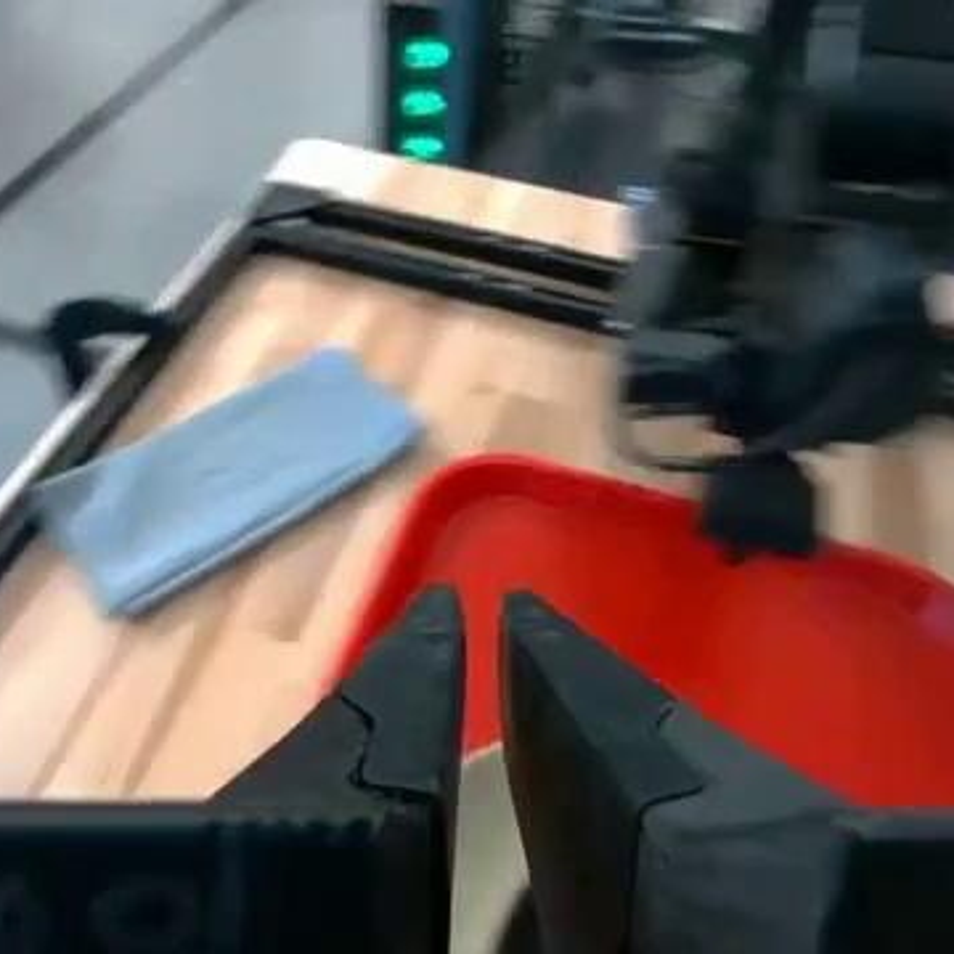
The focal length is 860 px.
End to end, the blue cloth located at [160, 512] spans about 9 in.
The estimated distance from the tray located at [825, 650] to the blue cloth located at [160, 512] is 16 in.
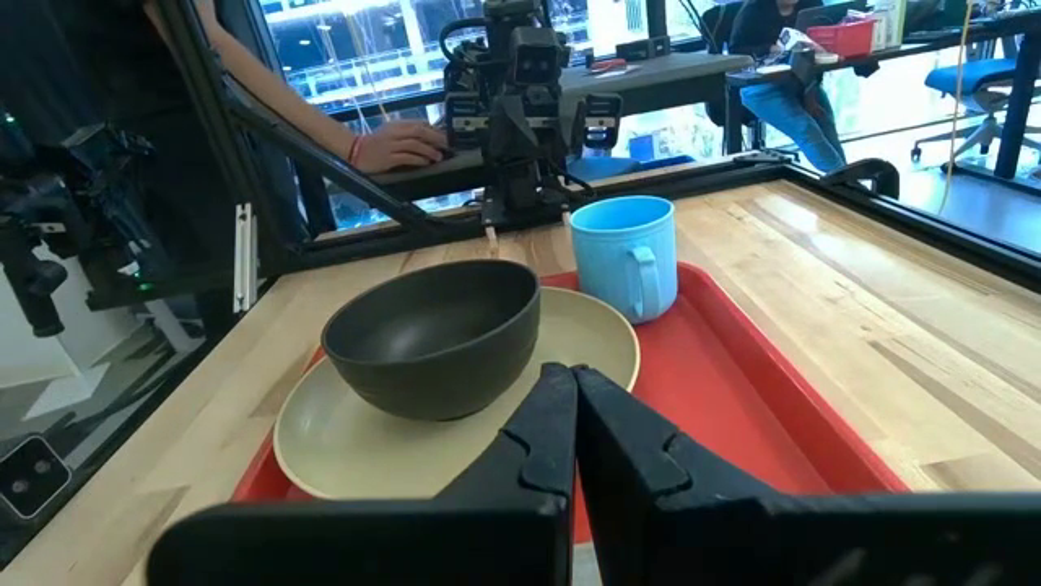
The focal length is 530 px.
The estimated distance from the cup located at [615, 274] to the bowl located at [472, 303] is 5 in.
